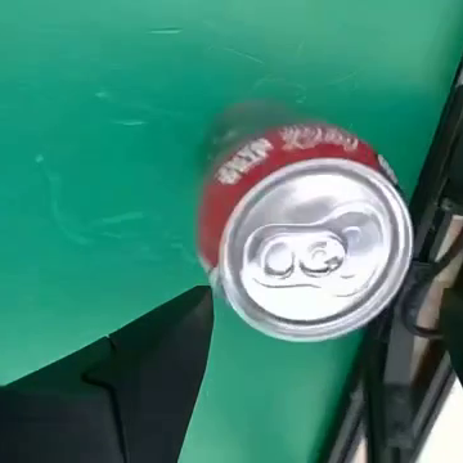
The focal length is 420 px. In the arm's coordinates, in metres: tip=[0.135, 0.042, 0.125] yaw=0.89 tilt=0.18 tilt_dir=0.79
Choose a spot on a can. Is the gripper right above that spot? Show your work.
Can: pixel (304, 220)
Spot straight below the gripper: (329, 304)
Gap right in the image: about -0.007 m
Gap up in the image: about 0.024 m
Image right, in the arm's axes = (cos(yaw), sin(yaw)) = (cos(0.89), sin(0.89)) = (0.629, 0.777)
Image up, in the arm's axes = (-sin(yaw), cos(yaw)) = (-0.777, 0.629)
Move = gap right * image right + gap up * image up = -0.007 * (0.629, 0.777) + 0.024 * (-0.777, 0.629) = (-0.023, 0.010) m
New position = tip + move = (0.135, 0.042) + (-0.023, 0.010) = (0.112, 0.052) m
Distance to move = sqrt((-0.023)^2 + 0.010^2) = 0.025 m
Lined up (within 0.02 m)? 0.025 >= 0.02, so no
